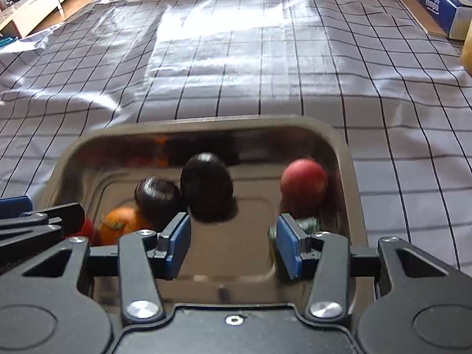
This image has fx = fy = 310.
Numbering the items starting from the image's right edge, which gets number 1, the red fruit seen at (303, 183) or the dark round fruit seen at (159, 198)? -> the red fruit
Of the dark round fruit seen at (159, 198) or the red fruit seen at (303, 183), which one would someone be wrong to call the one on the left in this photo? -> the red fruit
